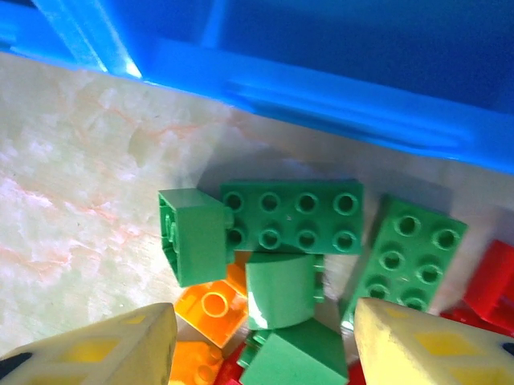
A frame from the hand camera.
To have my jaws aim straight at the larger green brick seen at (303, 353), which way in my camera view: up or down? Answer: down
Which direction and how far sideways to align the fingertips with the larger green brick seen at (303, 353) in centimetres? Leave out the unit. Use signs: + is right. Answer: +1.8
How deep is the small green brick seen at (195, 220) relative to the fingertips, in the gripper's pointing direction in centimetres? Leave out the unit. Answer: 3.4
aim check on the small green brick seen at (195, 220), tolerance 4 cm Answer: Yes
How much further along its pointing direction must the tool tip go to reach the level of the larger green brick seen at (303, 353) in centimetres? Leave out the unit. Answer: 2.4
